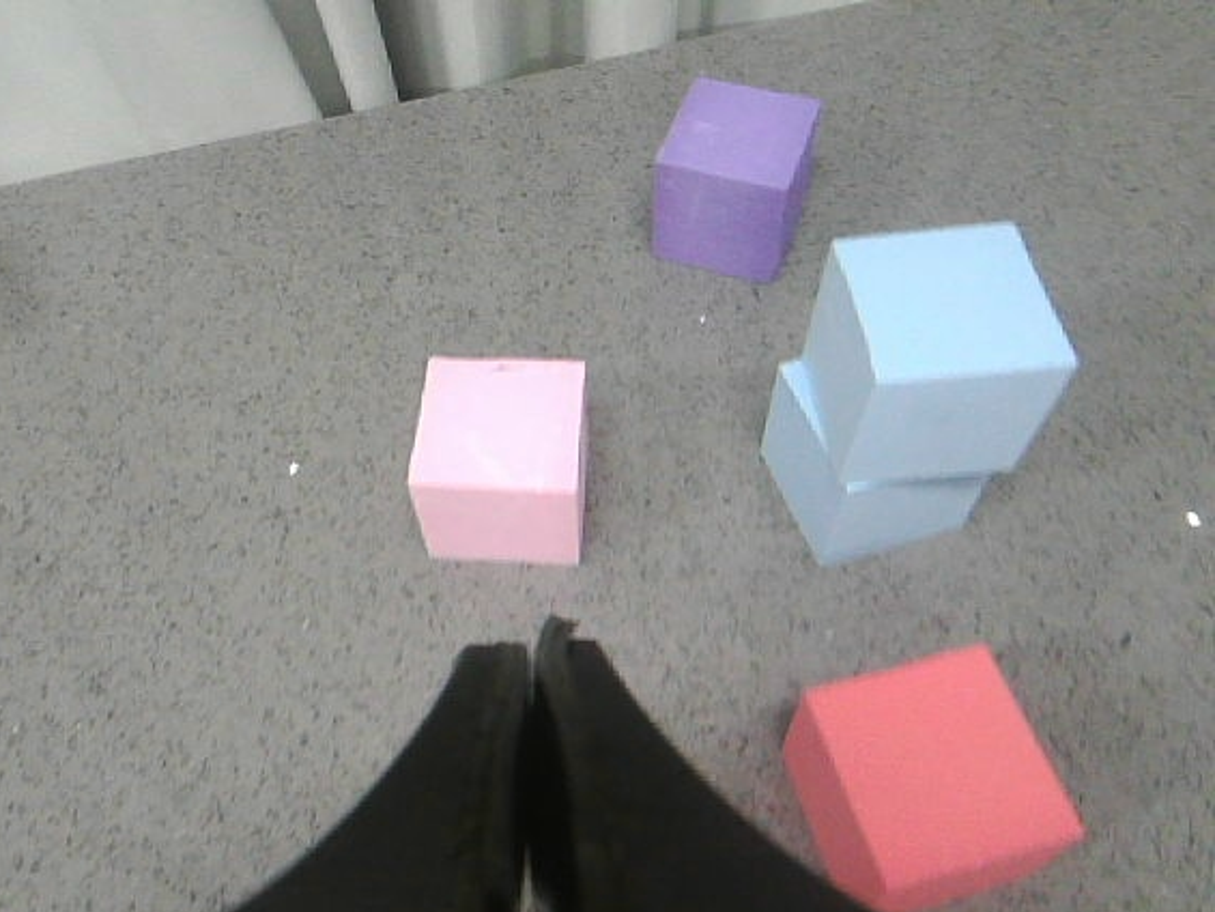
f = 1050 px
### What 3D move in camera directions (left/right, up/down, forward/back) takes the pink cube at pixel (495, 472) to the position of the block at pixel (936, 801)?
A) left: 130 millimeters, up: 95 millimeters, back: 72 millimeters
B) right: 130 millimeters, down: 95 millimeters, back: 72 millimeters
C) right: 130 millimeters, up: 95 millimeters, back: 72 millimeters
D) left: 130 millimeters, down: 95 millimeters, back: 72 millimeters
B) right: 130 millimeters, down: 95 millimeters, back: 72 millimeters

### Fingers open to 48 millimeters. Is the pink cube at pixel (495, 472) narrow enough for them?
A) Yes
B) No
B) No

